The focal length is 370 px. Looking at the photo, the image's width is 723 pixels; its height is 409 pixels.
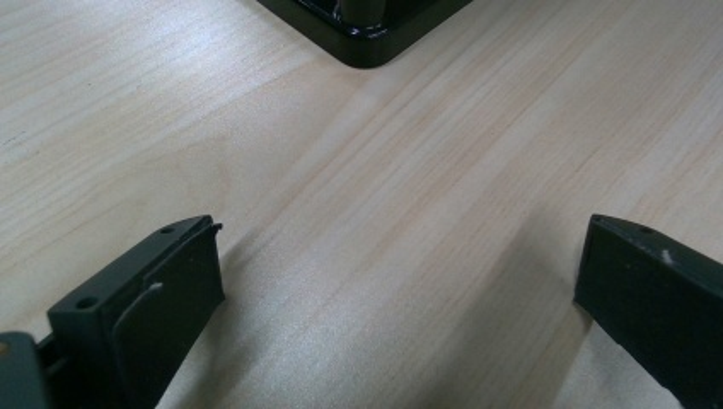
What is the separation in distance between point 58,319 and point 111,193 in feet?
0.23

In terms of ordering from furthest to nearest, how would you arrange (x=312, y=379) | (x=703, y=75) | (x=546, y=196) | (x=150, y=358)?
(x=703, y=75) → (x=546, y=196) → (x=312, y=379) → (x=150, y=358)

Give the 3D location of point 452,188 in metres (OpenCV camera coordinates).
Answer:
(0.028, -0.005, 0.111)

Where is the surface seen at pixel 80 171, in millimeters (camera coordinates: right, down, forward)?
(-86, -10, 113)

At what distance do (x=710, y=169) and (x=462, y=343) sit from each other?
0.10 metres

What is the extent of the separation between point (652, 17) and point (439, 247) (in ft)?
0.44

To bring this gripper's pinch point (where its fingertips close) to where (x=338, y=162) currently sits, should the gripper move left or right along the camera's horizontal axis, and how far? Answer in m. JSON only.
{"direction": "left", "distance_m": 0.017}

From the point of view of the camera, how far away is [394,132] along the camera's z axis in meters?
0.12

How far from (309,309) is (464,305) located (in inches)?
1.58

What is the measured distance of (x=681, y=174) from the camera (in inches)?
4.44

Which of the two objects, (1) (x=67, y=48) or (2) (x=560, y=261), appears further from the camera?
(1) (x=67, y=48)

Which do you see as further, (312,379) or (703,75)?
(703,75)

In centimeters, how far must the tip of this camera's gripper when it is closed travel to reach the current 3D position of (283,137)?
4.6

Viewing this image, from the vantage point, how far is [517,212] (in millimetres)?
107

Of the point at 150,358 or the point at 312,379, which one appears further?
the point at 312,379

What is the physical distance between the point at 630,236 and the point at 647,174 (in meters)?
0.06

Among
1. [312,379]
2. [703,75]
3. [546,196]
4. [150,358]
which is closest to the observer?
[150,358]

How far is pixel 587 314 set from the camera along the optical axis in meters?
0.10

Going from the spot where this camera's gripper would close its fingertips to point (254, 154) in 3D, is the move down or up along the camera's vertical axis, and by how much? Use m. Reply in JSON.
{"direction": "up", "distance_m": 0.022}

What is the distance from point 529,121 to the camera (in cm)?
12.2

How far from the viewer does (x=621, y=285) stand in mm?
74

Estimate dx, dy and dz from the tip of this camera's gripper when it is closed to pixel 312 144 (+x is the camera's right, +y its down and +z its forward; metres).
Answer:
(-0.026, -0.026, 0.005)

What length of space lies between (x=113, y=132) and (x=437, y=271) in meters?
0.11

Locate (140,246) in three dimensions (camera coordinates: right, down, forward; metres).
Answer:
(-0.041, 0.008, 0.068)

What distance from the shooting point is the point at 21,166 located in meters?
0.11

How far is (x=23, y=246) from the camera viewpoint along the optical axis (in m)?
0.10

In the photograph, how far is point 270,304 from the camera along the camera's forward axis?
96 millimetres
